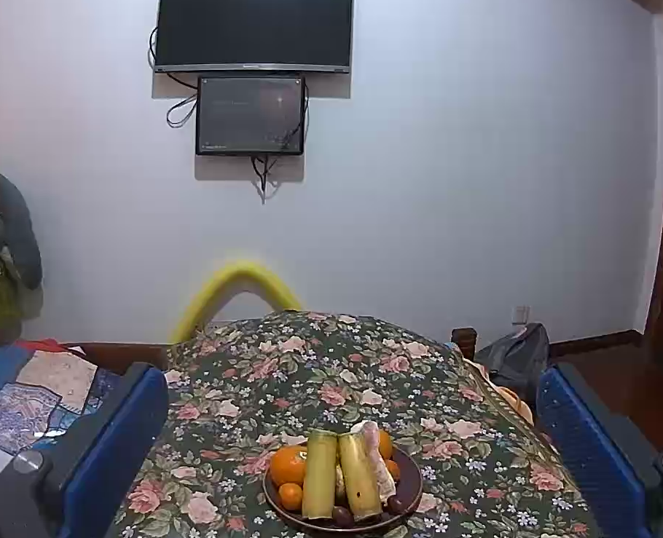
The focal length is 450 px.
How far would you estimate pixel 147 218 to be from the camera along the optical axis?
1643mm

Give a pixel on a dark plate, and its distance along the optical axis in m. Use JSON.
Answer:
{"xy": [412, 488], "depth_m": 0.500}

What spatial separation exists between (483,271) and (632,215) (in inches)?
38.12

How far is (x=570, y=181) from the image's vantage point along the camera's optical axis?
6.152 ft

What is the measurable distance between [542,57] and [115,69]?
71.85 inches

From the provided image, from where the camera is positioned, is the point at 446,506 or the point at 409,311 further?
the point at 409,311

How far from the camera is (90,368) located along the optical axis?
105.8 centimetres

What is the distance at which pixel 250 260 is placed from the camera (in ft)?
5.74

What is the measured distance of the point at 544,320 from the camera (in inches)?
81.08

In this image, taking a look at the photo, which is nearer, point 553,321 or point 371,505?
point 371,505

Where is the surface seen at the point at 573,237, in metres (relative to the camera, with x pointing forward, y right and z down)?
(1.959, 1.174, -0.140)

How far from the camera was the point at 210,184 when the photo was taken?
165.1 centimetres

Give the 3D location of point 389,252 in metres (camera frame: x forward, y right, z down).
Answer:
(1.828, 0.237, -0.068)

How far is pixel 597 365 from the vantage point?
1.99m

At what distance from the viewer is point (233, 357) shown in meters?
0.89

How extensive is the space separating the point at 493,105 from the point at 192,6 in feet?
4.22

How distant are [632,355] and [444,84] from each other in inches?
70.06

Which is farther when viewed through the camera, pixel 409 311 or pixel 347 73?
pixel 409 311
